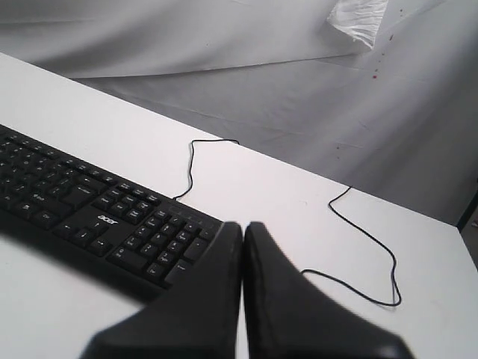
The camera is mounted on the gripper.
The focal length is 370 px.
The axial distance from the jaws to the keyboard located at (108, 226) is 24.1 cm.
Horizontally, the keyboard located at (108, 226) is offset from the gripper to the left.
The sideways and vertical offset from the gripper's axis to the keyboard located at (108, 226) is 13.5 cm to the left and 12.2 cm down.
